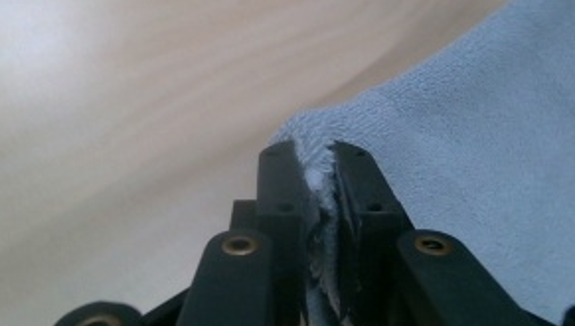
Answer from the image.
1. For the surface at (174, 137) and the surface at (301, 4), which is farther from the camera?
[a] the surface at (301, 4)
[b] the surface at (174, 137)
a
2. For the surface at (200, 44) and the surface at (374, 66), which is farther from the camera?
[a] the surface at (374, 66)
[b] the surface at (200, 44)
a
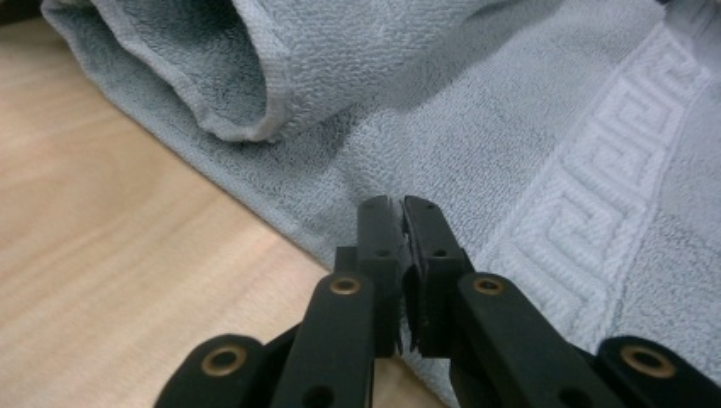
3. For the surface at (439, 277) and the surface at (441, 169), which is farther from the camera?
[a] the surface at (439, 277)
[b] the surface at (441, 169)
b
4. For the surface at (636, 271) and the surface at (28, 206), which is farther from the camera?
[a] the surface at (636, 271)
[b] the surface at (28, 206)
a
